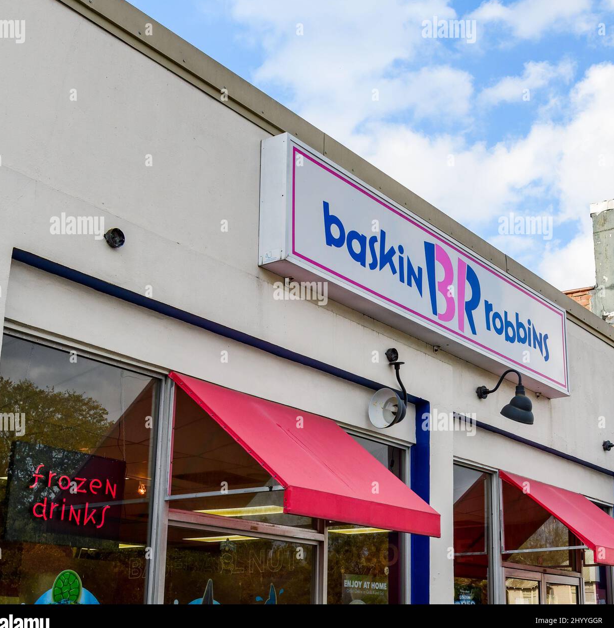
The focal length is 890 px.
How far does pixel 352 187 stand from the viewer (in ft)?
25.5

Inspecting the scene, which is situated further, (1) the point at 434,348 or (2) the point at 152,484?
(1) the point at 434,348

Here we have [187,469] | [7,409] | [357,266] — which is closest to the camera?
[7,409]

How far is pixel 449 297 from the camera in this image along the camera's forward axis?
879 centimetres

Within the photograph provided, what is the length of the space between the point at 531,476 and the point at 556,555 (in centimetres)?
107

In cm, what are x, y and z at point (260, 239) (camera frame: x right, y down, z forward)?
(-36, -59, 700)

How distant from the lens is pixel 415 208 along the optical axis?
349 inches

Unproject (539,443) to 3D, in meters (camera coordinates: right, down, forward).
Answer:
(2.71, 1.50, 10.38)

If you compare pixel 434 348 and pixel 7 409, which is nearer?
pixel 7 409

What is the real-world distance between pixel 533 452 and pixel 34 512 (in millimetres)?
6787

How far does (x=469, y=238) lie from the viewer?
975 centimetres

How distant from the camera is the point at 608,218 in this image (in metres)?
13.1

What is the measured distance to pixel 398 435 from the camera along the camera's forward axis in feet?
26.9

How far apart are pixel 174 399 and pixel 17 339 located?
1.25 m

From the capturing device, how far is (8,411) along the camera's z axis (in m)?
5.26

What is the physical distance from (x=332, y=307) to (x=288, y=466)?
203 cm

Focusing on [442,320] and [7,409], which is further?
[442,320]

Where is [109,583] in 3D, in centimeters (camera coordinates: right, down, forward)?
(-123, 168, 555)

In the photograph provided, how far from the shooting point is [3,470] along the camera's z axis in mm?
5103

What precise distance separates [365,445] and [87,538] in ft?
10.3

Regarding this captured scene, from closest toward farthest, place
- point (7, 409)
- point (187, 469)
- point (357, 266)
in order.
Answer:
point (7, 409)
point (187, 469)
point (357, 266)

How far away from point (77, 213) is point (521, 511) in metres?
6.49

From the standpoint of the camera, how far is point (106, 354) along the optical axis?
5.85m
